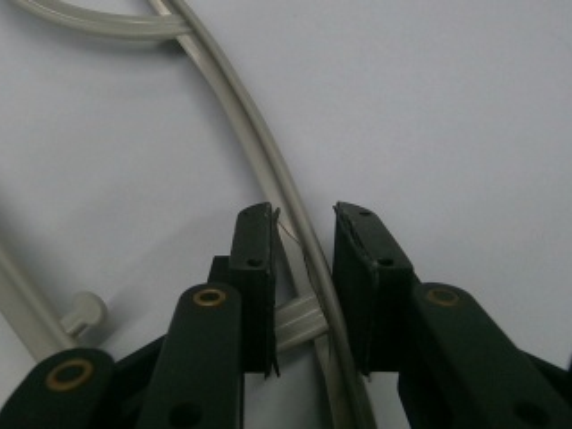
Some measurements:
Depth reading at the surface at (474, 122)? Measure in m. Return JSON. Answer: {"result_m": 0.130}
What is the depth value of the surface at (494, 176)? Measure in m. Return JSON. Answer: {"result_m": 0.124}
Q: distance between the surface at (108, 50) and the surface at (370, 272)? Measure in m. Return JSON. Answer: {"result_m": 0.121}
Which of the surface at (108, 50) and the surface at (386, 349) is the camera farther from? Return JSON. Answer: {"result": "surface at (108, 50)"}
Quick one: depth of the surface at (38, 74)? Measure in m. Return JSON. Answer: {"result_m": 0.131}
